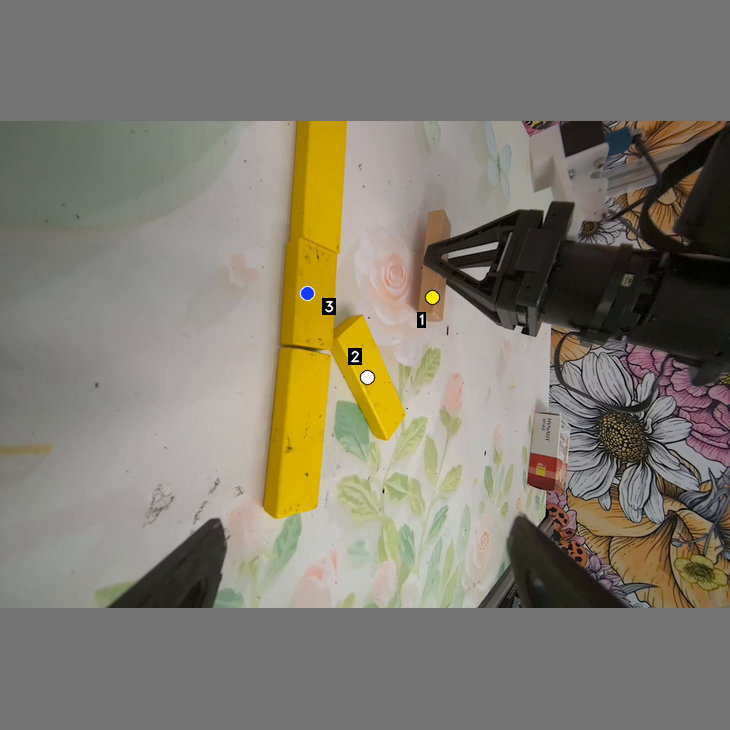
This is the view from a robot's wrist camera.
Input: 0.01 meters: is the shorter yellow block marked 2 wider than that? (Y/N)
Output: Y
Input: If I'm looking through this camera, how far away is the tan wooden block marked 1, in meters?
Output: 0.263 meters
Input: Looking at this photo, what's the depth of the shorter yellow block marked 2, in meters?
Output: 0.206 meters
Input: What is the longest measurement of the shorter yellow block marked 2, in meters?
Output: 0.090 meters
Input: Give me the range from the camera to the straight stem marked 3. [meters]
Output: 0.170 meters
